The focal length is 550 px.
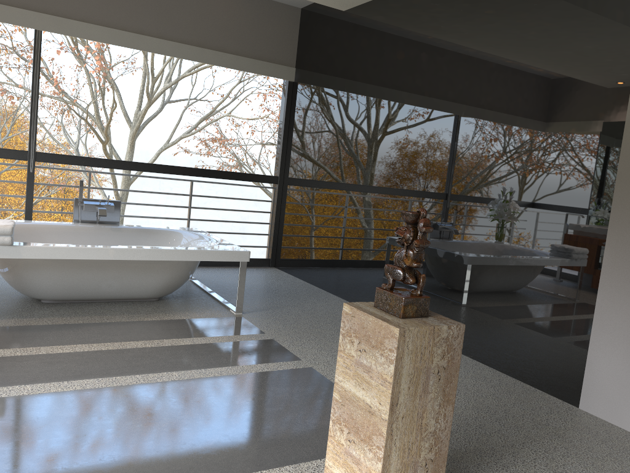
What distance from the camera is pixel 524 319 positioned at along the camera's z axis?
3.43m

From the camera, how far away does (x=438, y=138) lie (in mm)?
4164

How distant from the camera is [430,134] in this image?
424cm

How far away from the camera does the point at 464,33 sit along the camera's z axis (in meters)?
3.98

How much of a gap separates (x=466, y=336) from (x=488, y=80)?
1782mm

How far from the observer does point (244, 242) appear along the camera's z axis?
820cm

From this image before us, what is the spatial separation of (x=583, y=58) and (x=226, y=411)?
9.05 feet

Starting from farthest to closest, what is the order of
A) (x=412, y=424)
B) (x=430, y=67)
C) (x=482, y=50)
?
1. (x=430, y=67)
2. (x=482, y=50)
3. (x=412, y=424)

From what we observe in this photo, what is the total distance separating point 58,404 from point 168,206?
6.66 metres

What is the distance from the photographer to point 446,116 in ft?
13.5

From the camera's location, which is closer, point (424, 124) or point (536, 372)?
point (536, 372)

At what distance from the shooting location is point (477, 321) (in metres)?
3.76

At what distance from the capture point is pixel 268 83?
847 centimetres

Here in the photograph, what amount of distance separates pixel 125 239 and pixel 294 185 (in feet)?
6.72

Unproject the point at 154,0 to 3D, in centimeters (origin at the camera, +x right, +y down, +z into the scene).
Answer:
(-159, -229, 542)

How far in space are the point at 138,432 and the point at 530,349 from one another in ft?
7.70

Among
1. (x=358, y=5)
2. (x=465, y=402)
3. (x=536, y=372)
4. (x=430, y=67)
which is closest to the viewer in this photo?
(x=465, y=402)

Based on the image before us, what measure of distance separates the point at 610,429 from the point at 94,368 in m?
2.73

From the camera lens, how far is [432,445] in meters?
1.86

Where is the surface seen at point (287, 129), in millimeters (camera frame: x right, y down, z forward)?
(-325, -1184, 6339)

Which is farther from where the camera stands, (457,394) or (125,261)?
(125,261)

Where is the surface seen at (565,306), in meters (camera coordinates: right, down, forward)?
(1.46, 0.44, 3.18)
